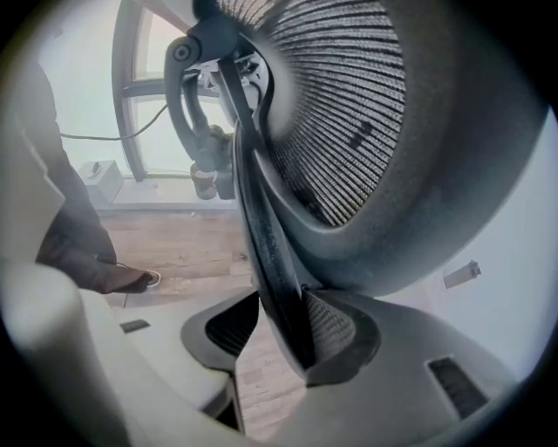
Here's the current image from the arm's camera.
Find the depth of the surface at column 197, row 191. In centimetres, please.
~105.0 cm.
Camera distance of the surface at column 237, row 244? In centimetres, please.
~111.6 cm.
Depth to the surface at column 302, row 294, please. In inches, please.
~3.7 in.
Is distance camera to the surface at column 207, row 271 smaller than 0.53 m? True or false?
False.
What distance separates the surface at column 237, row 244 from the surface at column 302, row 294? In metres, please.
~1.105 m.
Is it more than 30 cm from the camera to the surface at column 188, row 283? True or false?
True.
